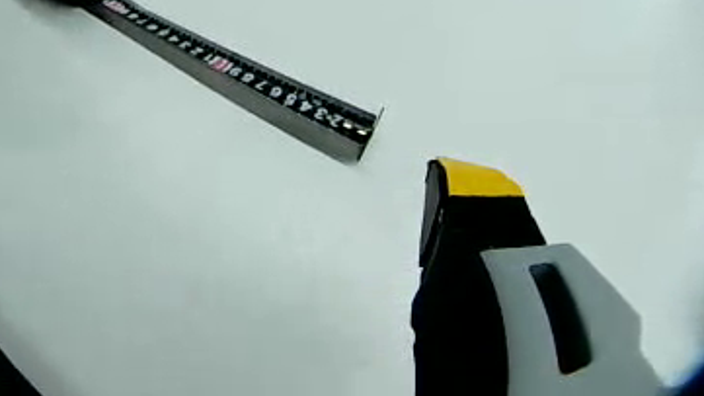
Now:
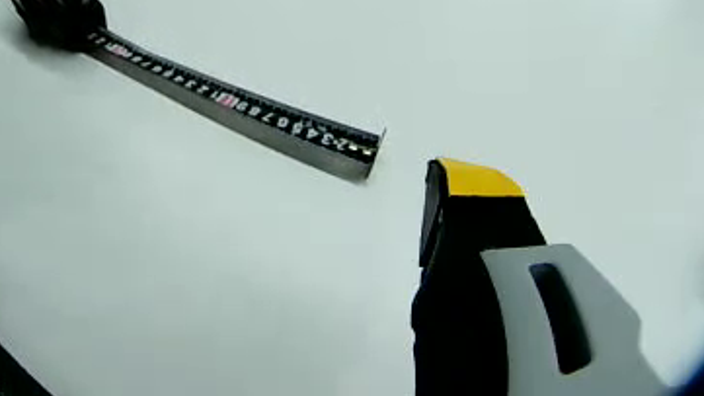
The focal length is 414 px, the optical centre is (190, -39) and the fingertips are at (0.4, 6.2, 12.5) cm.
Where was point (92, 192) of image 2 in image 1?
[76, 149]
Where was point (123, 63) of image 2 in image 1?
[120, 20]
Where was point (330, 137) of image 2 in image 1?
[324, 112]
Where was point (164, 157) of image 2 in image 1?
[152, 118]
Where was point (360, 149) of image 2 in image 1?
[354, 128]
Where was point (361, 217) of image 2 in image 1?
[350, 200]
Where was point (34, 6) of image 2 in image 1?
out of view
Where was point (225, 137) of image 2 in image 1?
[217, 104]
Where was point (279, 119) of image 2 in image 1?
[273, 89]
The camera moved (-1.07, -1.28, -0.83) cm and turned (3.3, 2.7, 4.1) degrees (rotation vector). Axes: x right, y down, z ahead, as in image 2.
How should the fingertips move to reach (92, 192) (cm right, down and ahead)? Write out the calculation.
In image 1: (76, 149)
Lens distortion: too large to triangulate
Depth ≈ 21.8 cm
Right of the camera ≈ -5.9 cm
Down from the camera ≈ 14.0 cm
Offset = (right, down, depth) − fingertips = (-5.9, 14.0, 21.8) − (0.4, 6.2, 12.5) = (-6.3, 7.8, 9.3) cm
Between the fingers? no
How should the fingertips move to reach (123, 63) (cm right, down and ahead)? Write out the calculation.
In image 1: (120, 20)
Lens distortion: too large to triangulate
Depth ≈ 29.7 cm
Right of the camera ≈ -4.9 cm
Down from the camera ≈ 7.5 cm
Offset = (right, down, depth) − fingertips = (-4.9, 7.5, 29.7) − (0.4, 6.2, 12.5) = (-5.3, 1.3, 17.2) cm
Between the fingers? no
